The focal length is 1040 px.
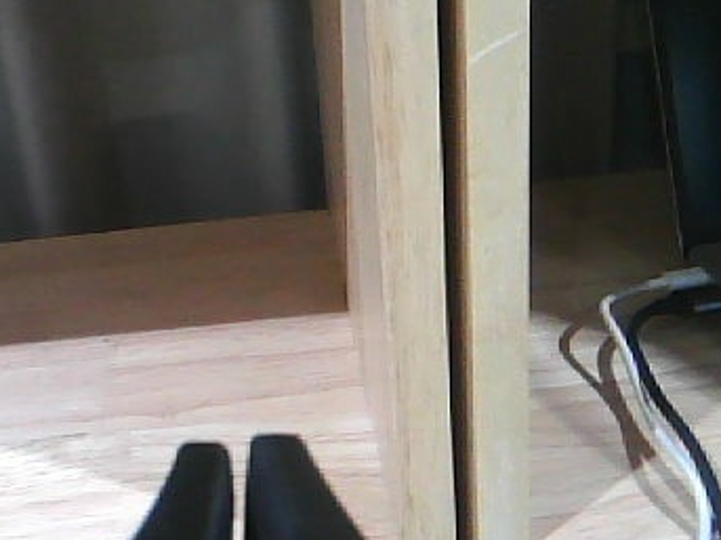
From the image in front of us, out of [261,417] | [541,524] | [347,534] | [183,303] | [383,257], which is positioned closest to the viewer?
[347,534]

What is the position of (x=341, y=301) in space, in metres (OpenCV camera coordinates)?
(-0.009, 0.015, 0.504)

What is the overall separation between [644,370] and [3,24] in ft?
1.392

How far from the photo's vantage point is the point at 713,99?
50.8 centimetres

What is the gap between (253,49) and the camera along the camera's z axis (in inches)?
25.39

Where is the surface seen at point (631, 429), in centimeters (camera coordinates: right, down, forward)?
(10.0, 6.0, 40.8)

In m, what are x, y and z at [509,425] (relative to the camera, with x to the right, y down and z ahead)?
(0.045, 0.047, 0.325)

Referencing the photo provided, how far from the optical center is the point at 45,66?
2.074 feet

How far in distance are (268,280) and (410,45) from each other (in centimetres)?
27.7

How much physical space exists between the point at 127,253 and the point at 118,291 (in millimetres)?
47

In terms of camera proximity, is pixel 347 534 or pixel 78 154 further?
pixel 78 154

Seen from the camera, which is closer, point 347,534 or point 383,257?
point 347,534

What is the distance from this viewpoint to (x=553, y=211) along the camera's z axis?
1.939ft

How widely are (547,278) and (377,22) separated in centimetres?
28.1

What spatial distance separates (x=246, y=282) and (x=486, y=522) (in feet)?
0.735

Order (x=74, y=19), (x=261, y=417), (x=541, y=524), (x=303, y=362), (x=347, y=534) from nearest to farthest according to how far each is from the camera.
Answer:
(x=347, y=534), (x=541, y=524), (x=261, y=417), (x=303, y=362), (x=74, y=19)

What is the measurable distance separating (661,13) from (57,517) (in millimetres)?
351

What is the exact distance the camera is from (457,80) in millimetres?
278

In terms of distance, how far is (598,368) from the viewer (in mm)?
447

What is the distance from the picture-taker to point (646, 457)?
393 mm

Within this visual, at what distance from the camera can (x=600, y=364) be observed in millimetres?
450

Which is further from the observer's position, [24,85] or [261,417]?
[24,85]

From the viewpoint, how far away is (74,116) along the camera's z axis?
649 millimetres
